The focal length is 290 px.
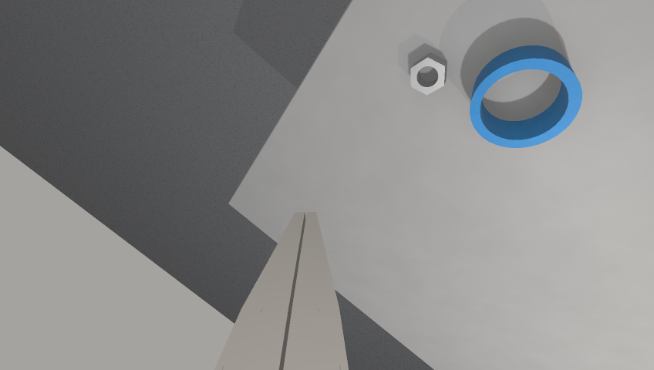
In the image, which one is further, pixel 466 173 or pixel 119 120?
pixel 119 120

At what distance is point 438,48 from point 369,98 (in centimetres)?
10.8

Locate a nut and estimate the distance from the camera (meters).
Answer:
[426, 84], 0.364 meters

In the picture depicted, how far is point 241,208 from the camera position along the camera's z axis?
728 millimetres

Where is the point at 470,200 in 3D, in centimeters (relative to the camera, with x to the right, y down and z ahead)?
(21.8, 2.3, 44.7)

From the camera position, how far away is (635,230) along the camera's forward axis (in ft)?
1.23

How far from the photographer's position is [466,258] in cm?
52.0

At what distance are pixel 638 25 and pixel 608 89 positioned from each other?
59 mm

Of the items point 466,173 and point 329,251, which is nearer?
point 466,173

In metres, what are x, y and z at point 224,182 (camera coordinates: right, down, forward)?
(-0.766, -0.020, 2.189)

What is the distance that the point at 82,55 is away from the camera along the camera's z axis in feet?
6.53

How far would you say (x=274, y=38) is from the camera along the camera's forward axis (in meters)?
1.34

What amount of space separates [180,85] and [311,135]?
63.85 inches

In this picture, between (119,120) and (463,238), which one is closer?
(463,238)

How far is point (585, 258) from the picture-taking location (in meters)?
0.43

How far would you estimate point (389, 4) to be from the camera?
13.35 inches

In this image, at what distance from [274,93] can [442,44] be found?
50.71 inches

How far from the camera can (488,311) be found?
0.58 meters
